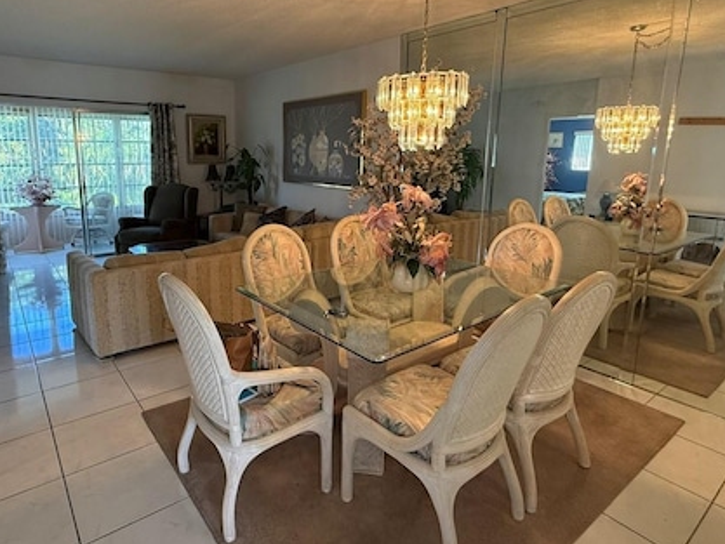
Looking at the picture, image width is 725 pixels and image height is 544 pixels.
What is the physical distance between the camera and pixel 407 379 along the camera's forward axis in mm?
1939

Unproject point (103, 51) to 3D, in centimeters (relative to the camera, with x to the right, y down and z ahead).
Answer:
(-281, -239, 414)

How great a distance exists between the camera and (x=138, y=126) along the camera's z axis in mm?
5639

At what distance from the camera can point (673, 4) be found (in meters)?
2.69

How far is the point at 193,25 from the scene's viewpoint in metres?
3.31

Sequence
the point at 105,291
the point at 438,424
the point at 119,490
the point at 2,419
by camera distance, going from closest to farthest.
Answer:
the point at 438,424 → the point at 119,490 → the point at 2,419 → the point at 105,291

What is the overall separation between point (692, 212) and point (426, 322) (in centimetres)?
218

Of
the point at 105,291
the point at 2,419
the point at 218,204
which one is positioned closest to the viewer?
the point at 2,419

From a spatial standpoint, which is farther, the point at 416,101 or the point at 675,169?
the point at 675,169

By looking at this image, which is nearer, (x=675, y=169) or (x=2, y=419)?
(x=2, y=419)

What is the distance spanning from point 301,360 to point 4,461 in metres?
1.48

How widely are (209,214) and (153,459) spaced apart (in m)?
4.24

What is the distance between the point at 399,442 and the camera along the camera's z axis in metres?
1.65

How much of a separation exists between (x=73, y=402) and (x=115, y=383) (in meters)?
0.26

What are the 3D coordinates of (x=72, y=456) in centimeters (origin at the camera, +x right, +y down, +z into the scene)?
(-141, 88, 202)

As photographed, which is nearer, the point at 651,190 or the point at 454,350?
the point at 454,350

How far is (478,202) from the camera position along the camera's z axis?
418cm

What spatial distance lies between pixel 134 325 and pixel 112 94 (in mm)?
3925

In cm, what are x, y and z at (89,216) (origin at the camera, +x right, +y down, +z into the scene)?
(-383, -78, 555)

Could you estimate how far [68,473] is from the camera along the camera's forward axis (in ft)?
6.29

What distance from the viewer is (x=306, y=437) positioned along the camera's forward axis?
7.62ft

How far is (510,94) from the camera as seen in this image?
368cm

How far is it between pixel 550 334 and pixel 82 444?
7.31 ft
